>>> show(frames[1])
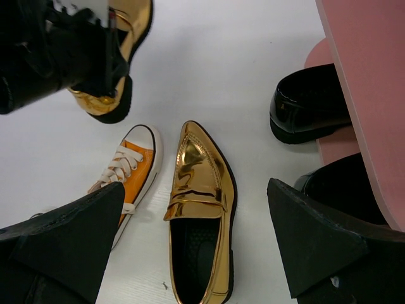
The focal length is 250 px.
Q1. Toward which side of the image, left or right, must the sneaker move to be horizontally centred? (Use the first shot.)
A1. right

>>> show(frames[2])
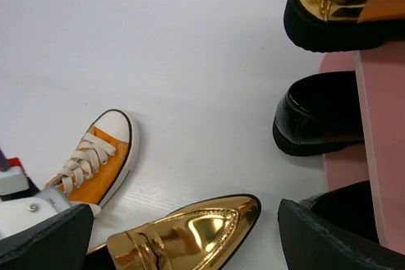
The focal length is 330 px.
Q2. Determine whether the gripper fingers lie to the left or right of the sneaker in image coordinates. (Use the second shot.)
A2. right

